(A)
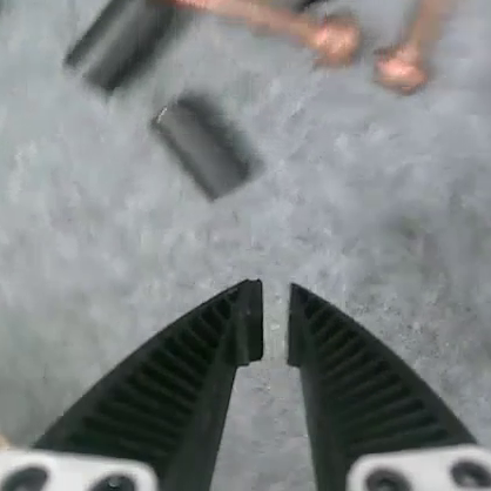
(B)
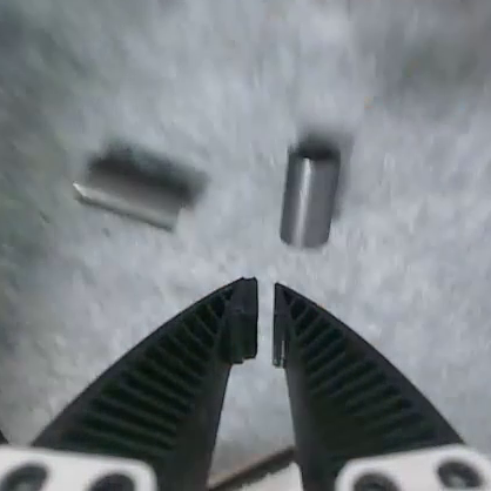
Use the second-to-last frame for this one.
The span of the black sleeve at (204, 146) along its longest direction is 3.7 cm.
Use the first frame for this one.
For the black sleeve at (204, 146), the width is 2.2 cm.
